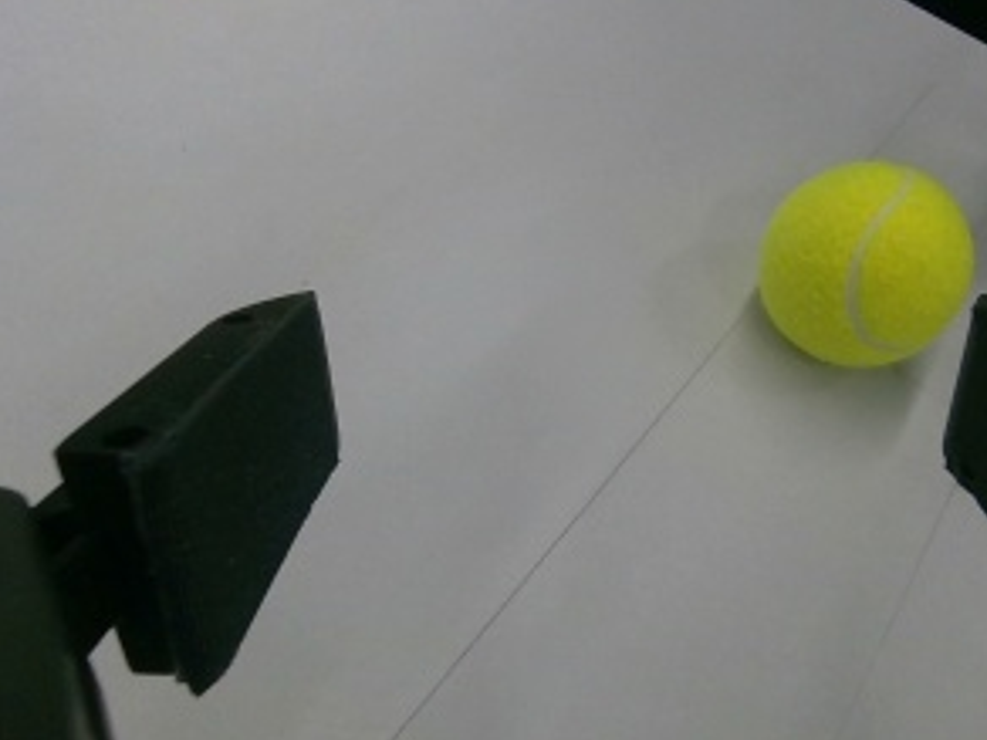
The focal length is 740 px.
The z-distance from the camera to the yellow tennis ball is 21.5 centimetres.
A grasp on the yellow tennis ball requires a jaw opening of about 6.2 centimetres.
